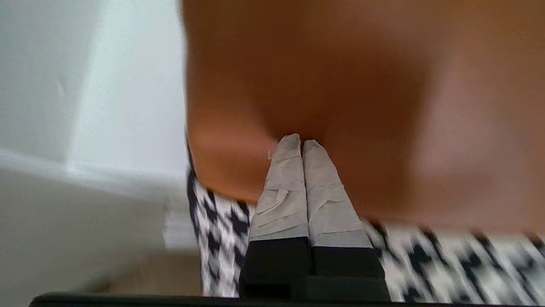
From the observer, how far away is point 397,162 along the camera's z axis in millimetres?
157

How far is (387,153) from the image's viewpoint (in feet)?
0.515

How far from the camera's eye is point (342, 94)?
0.496ft

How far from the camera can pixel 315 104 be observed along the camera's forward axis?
0.498 ft
